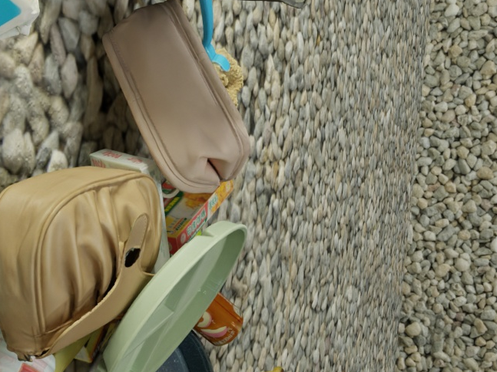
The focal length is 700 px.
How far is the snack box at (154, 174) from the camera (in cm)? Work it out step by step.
Edge pixels: (102, 149), (165, 262)
Physical size: about 13.8 cm
Size in pixels = sqrt((165 - 102)^2 + (262 - 149)^2) = 129 px
Distance = focal length * physical size / size in pixels = 700 * 13.8 / 129 = 74.9 cm
